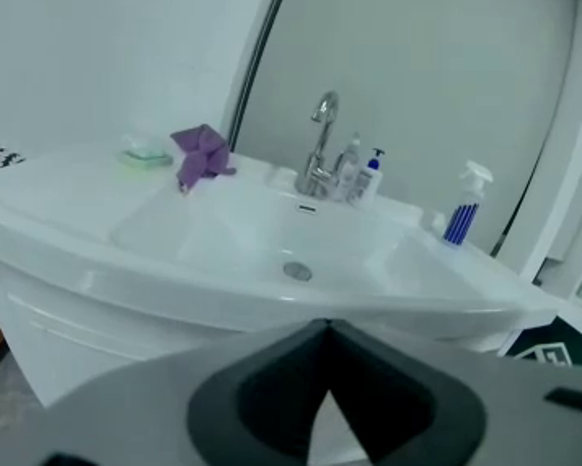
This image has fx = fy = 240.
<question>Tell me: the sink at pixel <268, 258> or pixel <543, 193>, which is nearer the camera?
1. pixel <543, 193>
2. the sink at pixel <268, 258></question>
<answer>2.</answer>
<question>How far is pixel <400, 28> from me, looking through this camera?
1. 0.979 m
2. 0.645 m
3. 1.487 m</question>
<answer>2.</answer>
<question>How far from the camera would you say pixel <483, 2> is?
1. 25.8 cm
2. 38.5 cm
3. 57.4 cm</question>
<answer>3.</answer>
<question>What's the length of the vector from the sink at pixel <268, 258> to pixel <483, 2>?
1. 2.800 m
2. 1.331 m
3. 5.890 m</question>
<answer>2.</answer>
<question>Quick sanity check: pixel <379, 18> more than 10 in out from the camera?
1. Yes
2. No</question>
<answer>1.</answer>
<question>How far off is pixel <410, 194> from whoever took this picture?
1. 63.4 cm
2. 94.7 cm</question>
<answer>2.</answer>
